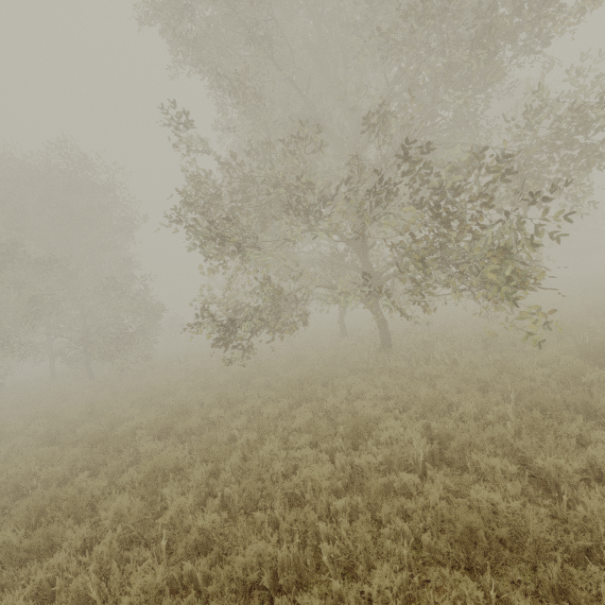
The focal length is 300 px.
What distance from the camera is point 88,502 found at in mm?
5699

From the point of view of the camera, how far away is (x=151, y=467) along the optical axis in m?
5.95

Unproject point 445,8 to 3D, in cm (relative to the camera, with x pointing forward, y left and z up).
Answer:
(671, -318, 654)

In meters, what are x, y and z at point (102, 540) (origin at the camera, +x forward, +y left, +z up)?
(4.48, 2.96, -3.52)

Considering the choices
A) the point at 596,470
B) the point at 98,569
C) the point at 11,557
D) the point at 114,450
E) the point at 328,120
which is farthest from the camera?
the point at 328,120

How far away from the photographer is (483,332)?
12.3 m

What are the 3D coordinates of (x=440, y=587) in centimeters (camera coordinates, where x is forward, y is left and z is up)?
(326, -149, -307)

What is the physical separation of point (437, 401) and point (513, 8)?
10129 millimetres

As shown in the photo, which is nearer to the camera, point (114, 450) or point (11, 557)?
point (11, 557)

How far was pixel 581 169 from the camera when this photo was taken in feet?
29.9

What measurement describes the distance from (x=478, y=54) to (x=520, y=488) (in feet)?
29.2

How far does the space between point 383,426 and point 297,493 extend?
234cm

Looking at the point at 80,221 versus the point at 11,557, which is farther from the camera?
the point at 80,221

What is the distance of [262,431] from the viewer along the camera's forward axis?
7.12 m

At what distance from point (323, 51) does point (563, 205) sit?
993 cm

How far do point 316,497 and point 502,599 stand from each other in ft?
8.28

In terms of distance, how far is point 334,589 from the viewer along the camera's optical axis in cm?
325

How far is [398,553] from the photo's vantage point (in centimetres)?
348

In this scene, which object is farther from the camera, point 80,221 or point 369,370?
point 80,221

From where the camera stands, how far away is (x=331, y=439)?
6273 mm

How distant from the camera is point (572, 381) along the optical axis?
6.79 m

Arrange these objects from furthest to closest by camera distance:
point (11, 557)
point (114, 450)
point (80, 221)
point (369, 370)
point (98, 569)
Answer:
point (80, 221)
point (369, 370)
point (114, 450)
point (11, 557)
point (98, 569)
